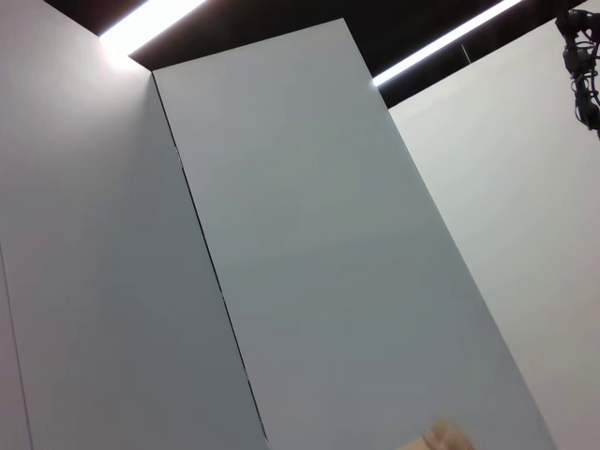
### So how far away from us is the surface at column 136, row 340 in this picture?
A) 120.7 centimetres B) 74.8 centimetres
B)

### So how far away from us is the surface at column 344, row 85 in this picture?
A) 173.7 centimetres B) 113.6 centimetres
B)

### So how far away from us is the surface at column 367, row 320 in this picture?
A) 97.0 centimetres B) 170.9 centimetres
A)

